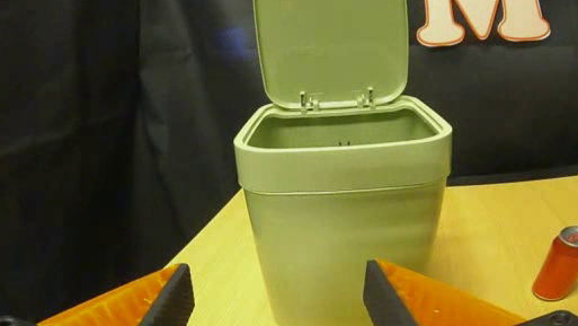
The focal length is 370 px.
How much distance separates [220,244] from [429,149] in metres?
0.45

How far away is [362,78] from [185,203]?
2.601ft

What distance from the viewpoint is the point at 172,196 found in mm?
1048

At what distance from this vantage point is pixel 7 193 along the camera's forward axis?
19.66 inches

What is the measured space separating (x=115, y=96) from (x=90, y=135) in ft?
0.44

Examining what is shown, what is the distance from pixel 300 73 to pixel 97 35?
0.54 metres

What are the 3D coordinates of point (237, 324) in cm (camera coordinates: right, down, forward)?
(-6.5, 24.8, 42.9)

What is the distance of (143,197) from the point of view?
94.1 centimetres

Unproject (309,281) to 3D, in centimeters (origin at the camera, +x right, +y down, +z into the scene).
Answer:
(2.1, 14.0, 35.1)

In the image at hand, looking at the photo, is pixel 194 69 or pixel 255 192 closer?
pixel 255 192

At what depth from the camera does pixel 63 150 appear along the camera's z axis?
24.85 inches

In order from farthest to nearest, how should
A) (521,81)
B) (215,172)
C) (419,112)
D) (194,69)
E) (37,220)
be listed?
(215,172) > (194,69) > (521,81) > (37,220) > (419,112)

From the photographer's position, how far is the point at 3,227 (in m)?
0.49

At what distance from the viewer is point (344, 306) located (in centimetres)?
37.0

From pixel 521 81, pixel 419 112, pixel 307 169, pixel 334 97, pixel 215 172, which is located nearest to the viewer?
pixel 307 169

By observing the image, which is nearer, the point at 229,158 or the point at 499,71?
the point at 499,71

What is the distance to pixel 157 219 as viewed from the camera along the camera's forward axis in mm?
1008

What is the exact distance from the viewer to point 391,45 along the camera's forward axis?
397 mm

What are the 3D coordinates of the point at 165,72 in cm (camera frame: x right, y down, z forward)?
(-32.7, -25.9, 86.4)

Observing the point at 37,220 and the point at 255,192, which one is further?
the point at 37,220

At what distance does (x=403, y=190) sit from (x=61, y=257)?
717 mm

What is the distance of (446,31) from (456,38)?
0.03 m

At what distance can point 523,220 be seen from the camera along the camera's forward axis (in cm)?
55.4
